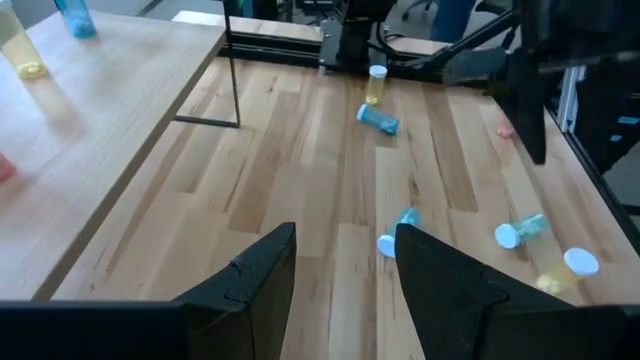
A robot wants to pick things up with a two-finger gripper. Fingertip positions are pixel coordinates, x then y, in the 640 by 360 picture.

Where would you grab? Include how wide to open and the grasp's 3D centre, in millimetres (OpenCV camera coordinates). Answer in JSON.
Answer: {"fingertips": [[354, 115], [400, 131]], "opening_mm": 76, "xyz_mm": [86, -93, 505]}

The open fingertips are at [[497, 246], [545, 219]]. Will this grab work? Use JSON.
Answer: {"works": true}

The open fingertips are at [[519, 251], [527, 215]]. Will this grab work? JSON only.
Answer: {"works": false, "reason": "finger_hits_object"}

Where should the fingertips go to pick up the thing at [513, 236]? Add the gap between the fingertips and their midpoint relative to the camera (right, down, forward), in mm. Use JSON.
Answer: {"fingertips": [[509, 219], [537, 246]], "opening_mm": 41, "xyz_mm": [241, 60, 386]}

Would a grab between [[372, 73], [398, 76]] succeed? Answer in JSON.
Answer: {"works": false, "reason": "misses"}

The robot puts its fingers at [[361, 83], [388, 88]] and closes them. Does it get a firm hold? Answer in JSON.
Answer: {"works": true}

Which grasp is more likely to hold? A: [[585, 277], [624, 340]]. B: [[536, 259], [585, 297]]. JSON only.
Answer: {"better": "B", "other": "finger_hits_object"}

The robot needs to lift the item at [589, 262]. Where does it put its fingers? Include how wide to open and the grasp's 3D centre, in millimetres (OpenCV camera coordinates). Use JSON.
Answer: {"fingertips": [[542, 255], [584, 295]], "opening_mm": 47, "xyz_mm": [240, 92, 321]}

